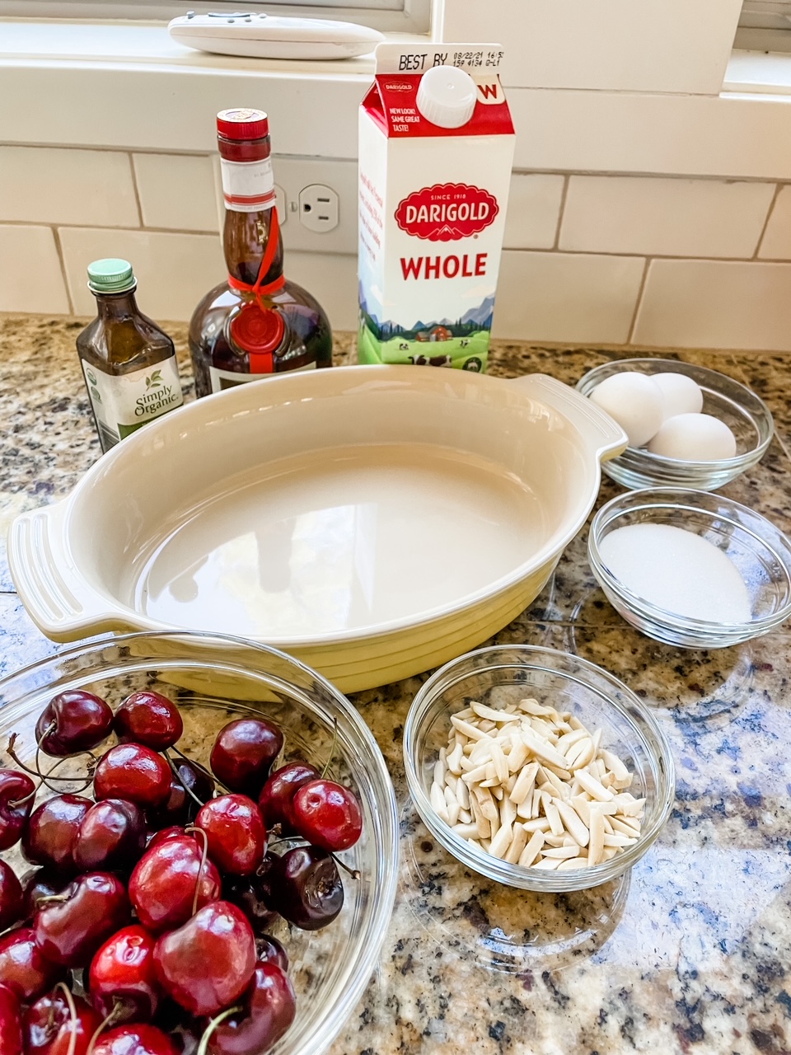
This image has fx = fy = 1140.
Next: overall length of the white oval baking dish. around 14.0 in
The white remote control length? I'd say 5.4 in.
How wide is the bowl of slivered almonds near 537,767 where the fingers would close on it? Best guess: 4.3 in.
For the milk carton near 430,203, is its width over 2.5 in? Return a boolean. True
How far away does the bowl of slivered almonds near 537,767 sit from the point where this was shot? About 20.7 in from the camera.
